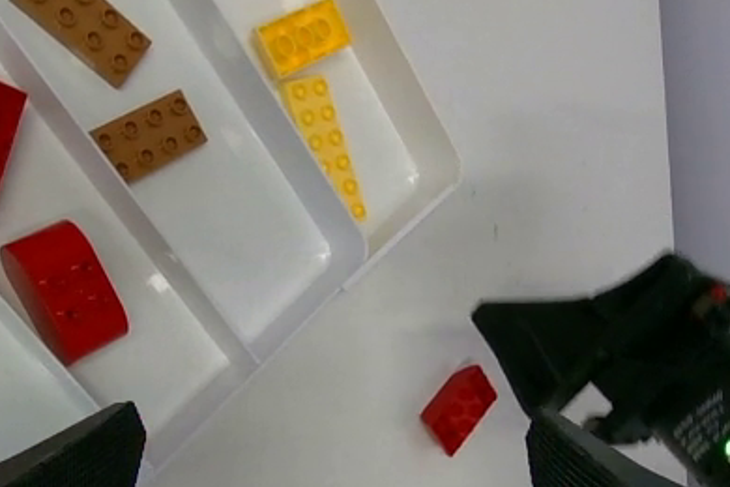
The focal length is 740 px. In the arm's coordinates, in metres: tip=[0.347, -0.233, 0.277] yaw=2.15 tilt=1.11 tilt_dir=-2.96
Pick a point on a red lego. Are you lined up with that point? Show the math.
Red lego: pixel (60, 283)
Where the gripper would land if it went straight down: (18, 402)
Error right in the image ≈ 0.006 m
Error up in the image ≈ 0.053 m
Image right, in the arm's axes = (cos(yaw), sin(yaw)) = (cos(2.15), sin(2.15)) = (-0.547, 0.837)
Image up, in the arm's axes = (-sin(yaw), cos(yaw)) = (-0.837, -0.547)
Move = error right × image right + error up × image up = 0.006 × (-0.547, 0.837) + 0.053 × (-0.837, -0.547) = (-0.048, -0.024) m
Goal = tip + move = (0.347, -0.233) + (-0.048, -0.024) = (0.299, -0.257) m
Distance to move = √((-0.048)² + (-0.024)²) = 0.054 m
Lined up (within 0.02 m)? 0.054 ≥ 0.02, so no
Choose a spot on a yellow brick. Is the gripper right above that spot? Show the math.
Yellow brick: pixel (307, 34)
Where the gripper would land if it went straight down: (18, 402)
Error right in the image ≈ 0.143 m
Error up in the image ≈ 0.221 m
Image right, in the arm's axes = (cos(yaw), sin(yaw)) = (cos(2.15), sin(2.15)) = (-0.547, 0.837)
Image up, in the arm's axes = (-sin(yaw), cos(yaw)) = (-0.837, -0.547)
Move = error right × image right + error up × image up = 0.143 × (-0.547, 0.837) + 0.221 × (-0.837, -0.547) = (-0.263, -0.001) m
Goal = tip + move = (0.347, -0.233) + (-0.263, -0.001) = (0.084, -0.234) m
Distance to move = √((-0.263)² + (-0.001)²) = 0.263 m
Lined up (within 0.02 m)? 0.263 ≥ 0.02, so no
